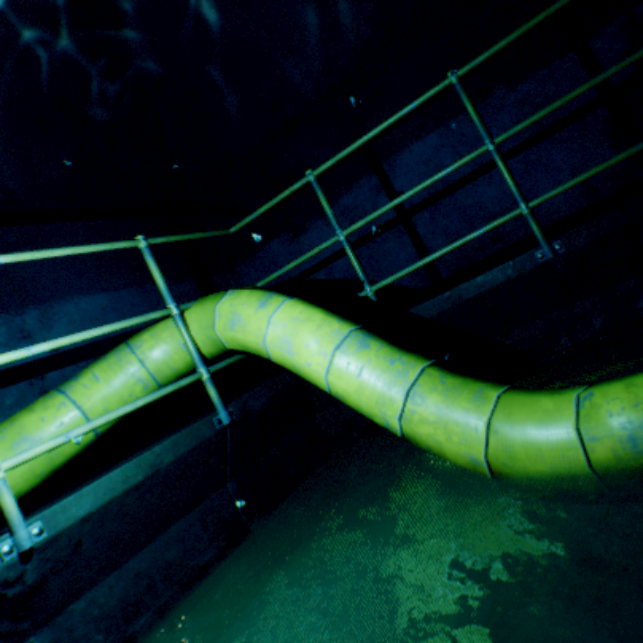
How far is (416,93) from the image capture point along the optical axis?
4.48m

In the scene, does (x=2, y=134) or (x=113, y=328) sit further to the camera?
(x=2, y=134)

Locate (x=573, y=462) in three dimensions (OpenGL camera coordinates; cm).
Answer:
(98, -54, -196)

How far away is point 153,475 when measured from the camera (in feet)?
9.84

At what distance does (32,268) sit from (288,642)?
344cm

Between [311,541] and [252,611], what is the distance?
0.58 meters

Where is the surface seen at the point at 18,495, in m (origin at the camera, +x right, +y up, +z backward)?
(-1.61, -0.91, -3.13)

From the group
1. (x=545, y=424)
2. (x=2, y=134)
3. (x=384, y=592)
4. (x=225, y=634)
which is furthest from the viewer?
(x=2, y=134)

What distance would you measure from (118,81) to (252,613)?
466 cm

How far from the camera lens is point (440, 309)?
11.5ft

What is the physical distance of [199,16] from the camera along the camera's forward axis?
4635 mm

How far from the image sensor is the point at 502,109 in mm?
4159

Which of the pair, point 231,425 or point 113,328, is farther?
point 231,425

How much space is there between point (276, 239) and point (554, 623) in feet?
15.6

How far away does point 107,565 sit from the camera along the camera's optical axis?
2861mm

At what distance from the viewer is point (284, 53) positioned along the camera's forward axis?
477 centimetres

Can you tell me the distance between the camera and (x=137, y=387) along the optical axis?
11.5ft

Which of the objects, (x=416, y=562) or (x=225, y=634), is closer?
(x=416, y=562)

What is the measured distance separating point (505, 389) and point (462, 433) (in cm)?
29

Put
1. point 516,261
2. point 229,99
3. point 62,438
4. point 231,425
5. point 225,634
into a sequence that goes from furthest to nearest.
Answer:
point 229,99 → point 231,425 → point 516,261 → point 225,634 → point 62,438

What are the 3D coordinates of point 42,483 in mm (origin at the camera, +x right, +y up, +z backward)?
(-1552, -879, -3249)

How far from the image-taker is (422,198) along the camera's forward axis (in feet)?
15.6

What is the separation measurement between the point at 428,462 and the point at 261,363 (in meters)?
2.84
